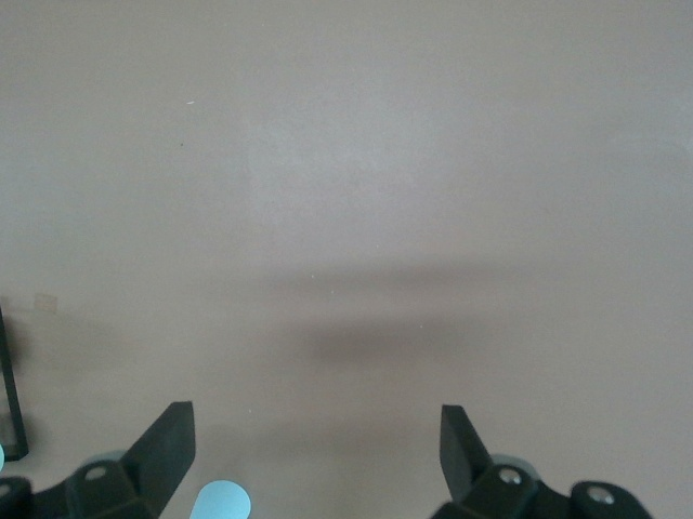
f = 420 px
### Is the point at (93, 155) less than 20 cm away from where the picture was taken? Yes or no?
no

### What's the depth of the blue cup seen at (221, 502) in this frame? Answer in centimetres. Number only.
54.4

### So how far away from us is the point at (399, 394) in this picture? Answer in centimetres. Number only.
55.8

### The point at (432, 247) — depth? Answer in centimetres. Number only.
53.2

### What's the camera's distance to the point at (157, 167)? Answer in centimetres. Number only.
52.3

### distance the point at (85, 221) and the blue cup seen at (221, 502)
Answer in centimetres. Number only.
40.6

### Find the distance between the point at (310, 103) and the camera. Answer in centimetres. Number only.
51.1

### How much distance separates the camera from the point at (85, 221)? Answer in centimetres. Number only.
53.3

